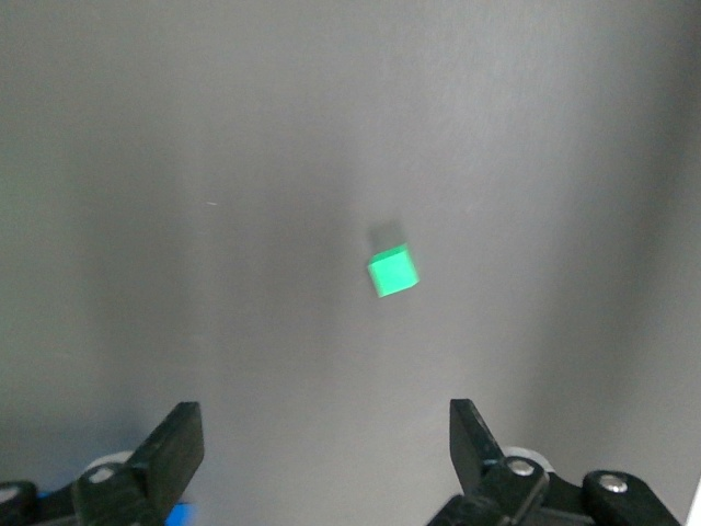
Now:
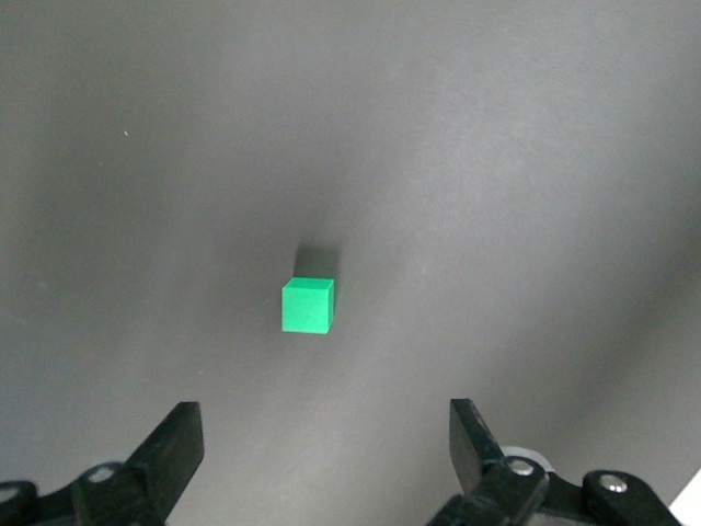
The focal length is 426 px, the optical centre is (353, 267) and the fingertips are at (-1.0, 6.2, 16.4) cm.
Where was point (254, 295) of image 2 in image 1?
[349, 280]
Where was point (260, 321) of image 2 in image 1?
[359, 297]
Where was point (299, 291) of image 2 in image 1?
[383, 261]
